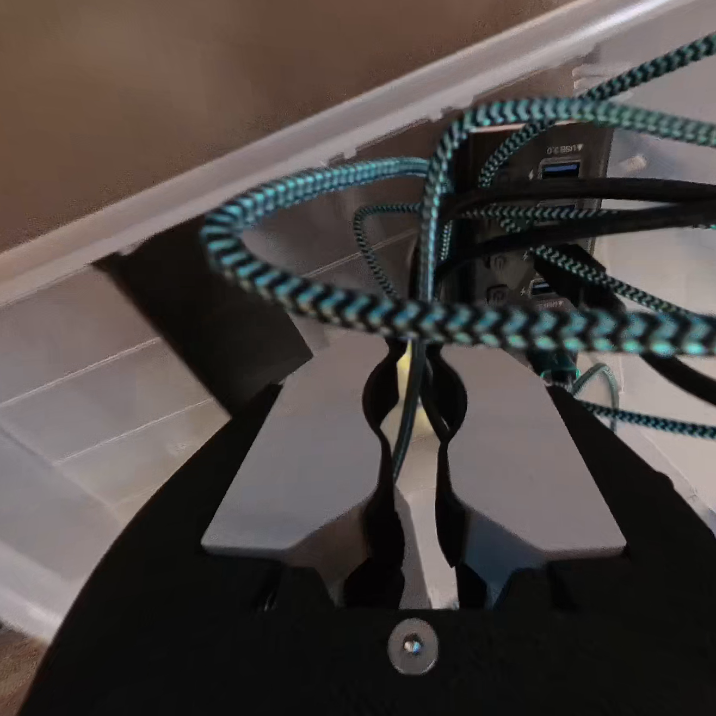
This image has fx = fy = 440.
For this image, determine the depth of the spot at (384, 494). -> 7.4 cm
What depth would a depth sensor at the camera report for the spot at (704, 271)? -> 13.3 cm
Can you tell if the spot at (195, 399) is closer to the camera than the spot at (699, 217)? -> no
